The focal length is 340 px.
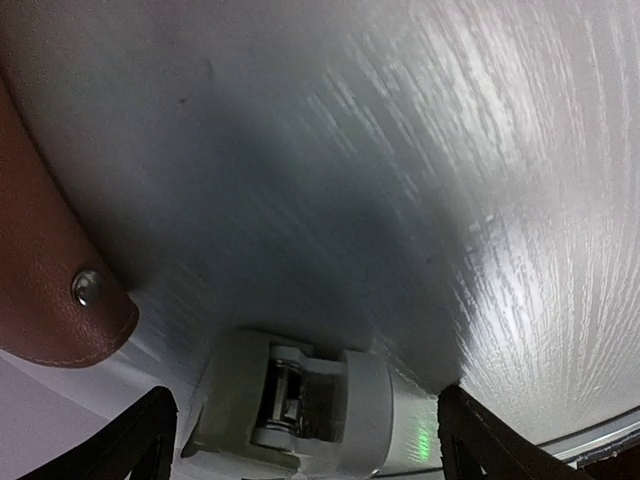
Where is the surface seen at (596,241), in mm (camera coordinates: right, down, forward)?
(57, 2, 51)

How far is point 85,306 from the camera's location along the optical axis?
52mm

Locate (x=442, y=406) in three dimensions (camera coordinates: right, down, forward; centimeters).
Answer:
(4.2, 5.6, 9.5)

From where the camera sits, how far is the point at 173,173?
49mm

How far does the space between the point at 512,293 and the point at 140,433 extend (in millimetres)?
95

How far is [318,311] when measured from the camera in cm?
7.0

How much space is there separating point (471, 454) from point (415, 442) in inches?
3.68

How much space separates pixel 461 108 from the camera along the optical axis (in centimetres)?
3.9

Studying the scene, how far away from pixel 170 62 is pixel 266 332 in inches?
2.44

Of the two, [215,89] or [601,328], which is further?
[601,328]

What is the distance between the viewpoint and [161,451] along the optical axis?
7.9cm

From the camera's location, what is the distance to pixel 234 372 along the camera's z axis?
6.6 centimetres

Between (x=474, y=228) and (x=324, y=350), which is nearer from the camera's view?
(x=474, y=228)

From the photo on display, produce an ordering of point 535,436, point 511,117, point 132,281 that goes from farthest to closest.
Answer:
point 535,436 → point 132,281 → point 511,117

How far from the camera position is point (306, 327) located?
0.247 feet

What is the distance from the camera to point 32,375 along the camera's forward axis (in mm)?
159

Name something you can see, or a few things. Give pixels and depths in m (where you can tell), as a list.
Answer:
- grey stapler (300, 404)
- small brown leather pouch (50, 270): 0.046 m

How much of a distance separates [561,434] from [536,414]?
0.106 m
